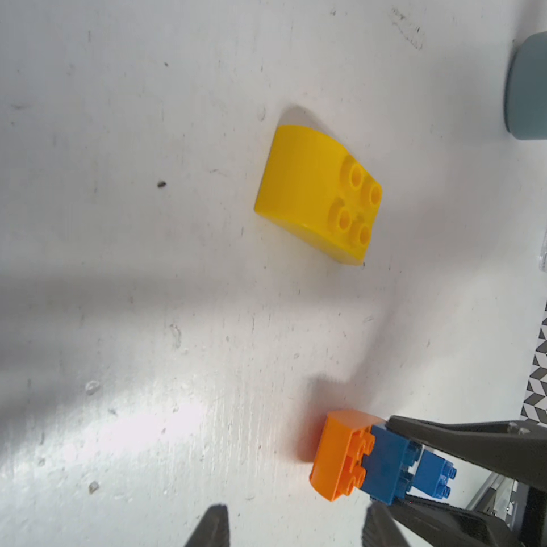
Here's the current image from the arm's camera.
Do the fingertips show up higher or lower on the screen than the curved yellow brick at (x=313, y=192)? lower
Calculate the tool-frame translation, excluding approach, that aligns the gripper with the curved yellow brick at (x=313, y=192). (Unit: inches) 0.6 inches to the right, 2.2 inches up
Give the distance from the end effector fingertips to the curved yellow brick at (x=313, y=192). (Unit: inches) 3.9 inches
